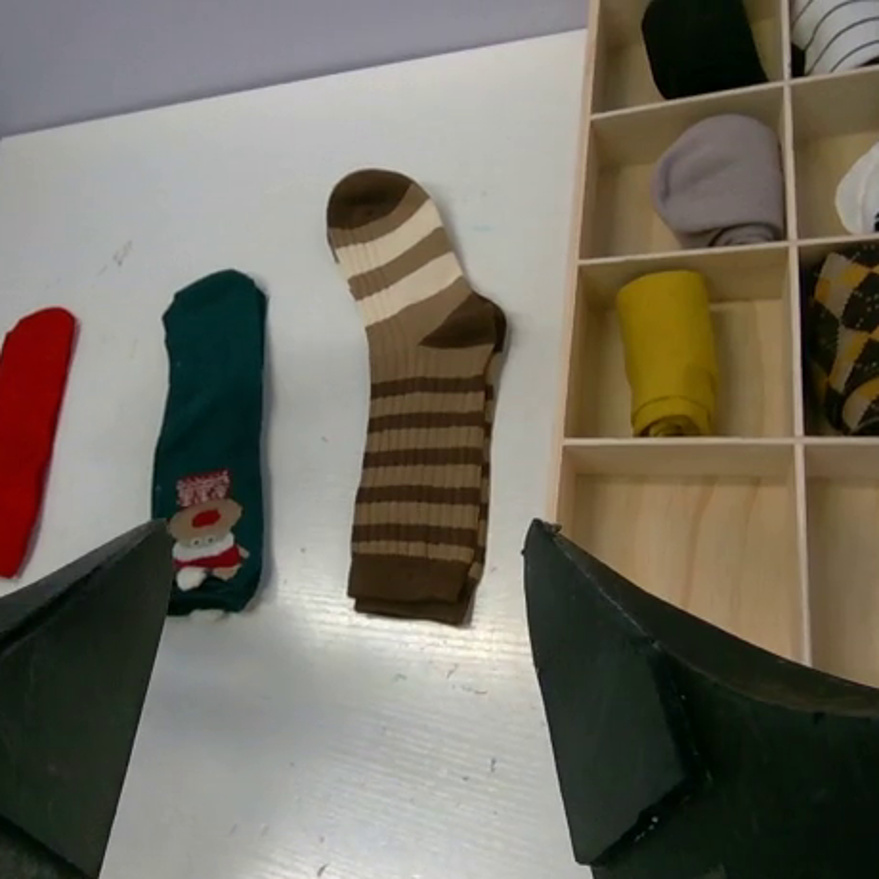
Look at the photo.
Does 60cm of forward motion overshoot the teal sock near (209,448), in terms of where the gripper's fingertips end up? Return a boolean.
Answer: True
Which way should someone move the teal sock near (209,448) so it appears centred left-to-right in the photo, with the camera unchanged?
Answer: right
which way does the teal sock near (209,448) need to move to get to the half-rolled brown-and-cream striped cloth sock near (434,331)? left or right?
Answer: right
